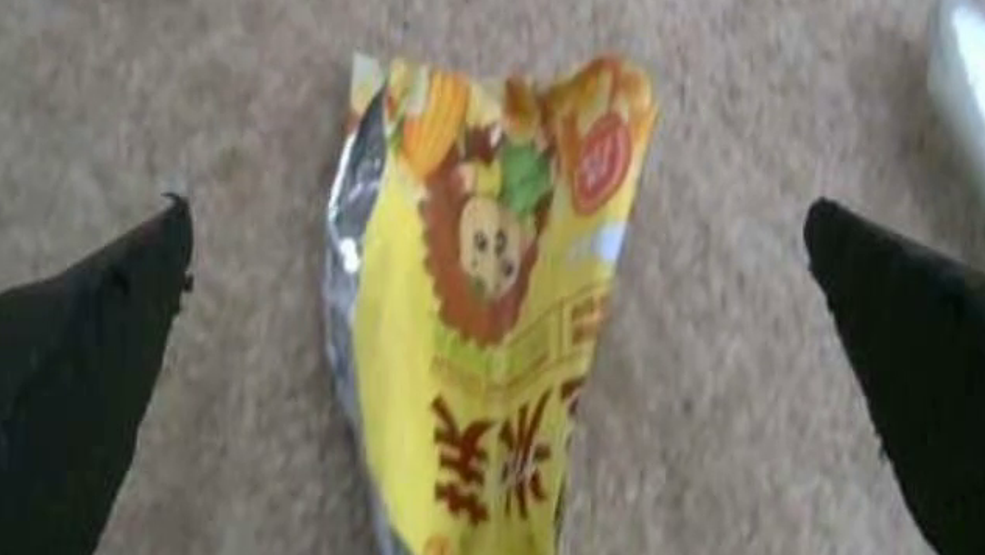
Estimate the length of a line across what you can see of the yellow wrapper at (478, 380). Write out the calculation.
Physical span ≈ 5.3 cm
Endpoints: (328, 353), (578, 398)
Span in the image = sqrt((578 - 328)^2 + (398 - 353)^2) = 254 px
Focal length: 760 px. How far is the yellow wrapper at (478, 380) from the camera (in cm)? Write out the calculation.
Distance from the camera = focal length * physical span / span in the image = 760 * 5.3 / 254 = 15.9 cm
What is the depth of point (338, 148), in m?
0.189
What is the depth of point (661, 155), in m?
0.227
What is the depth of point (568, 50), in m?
0.230
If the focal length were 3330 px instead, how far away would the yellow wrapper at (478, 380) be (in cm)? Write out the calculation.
Distance from the camera = focal length * physical span / span in the image = 3330 * 5.3 / 254 = 69.5 cm
